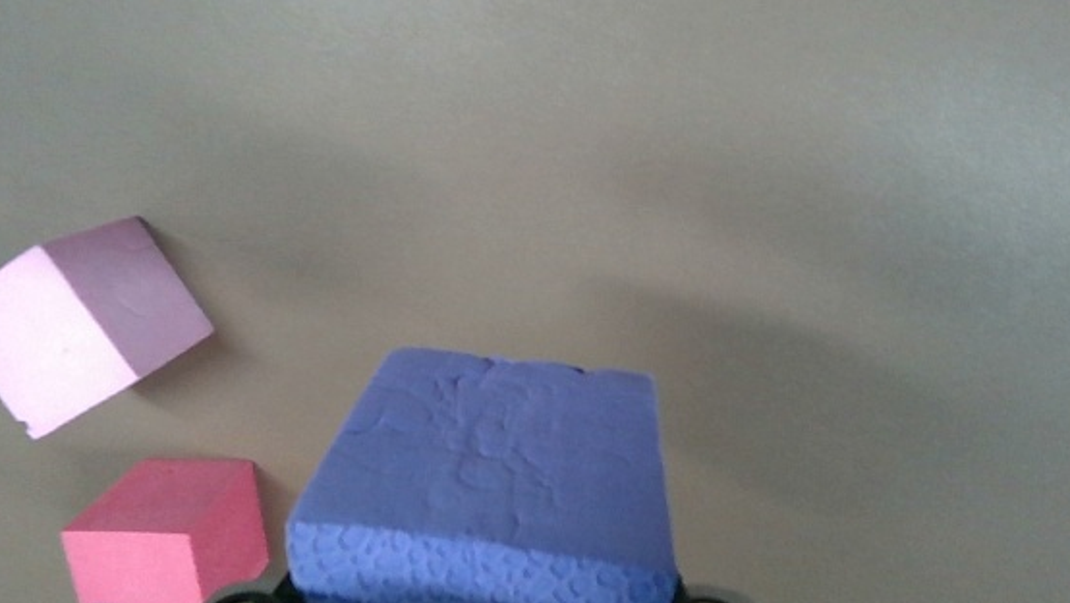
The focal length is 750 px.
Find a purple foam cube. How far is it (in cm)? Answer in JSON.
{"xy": [481, 536], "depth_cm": 11.5}
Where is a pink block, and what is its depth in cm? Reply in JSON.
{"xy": [172, 532], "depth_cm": 31.5}
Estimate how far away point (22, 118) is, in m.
0.330
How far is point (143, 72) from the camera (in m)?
0.319
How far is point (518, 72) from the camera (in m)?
0.304
